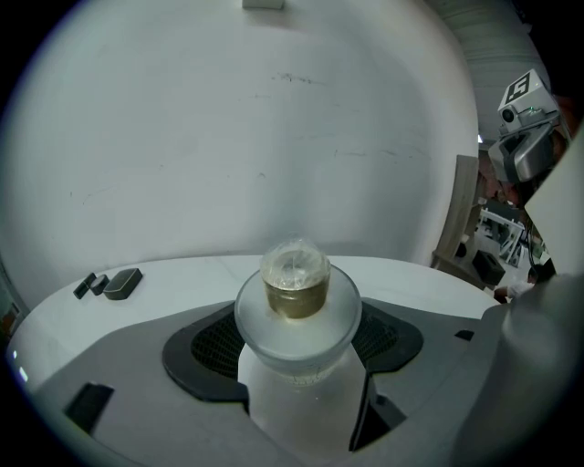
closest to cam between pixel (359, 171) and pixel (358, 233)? Pixel (359, 171)
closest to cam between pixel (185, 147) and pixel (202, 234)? Pixel (185, 147)
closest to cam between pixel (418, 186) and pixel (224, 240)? Pixel (224, 240)
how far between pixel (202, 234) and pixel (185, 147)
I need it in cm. Around 16.7 centimeters
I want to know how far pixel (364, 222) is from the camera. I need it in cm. Around 36.3 centimeters
